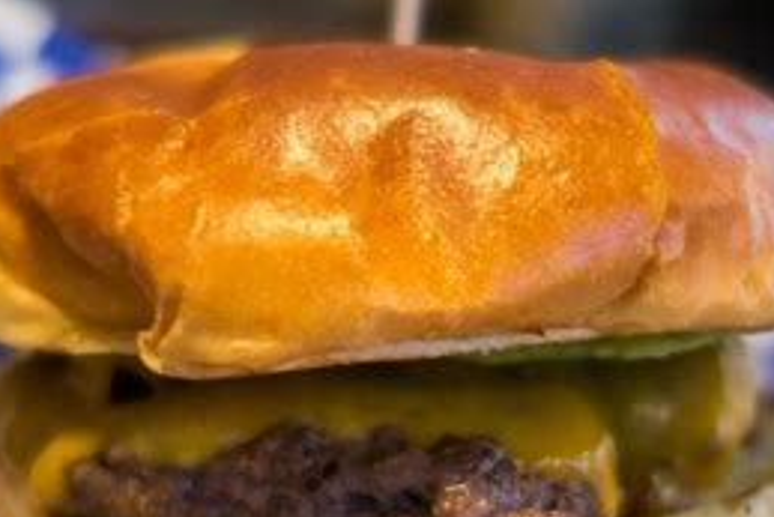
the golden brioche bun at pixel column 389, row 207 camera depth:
23.0 cm
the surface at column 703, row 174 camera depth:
24.4 cm
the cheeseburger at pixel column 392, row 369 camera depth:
24.9 cm
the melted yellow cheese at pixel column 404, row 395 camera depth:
24.7 cm
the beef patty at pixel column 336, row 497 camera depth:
24.5 cm
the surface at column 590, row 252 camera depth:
23.2 cm
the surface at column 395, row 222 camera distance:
22.9 cm
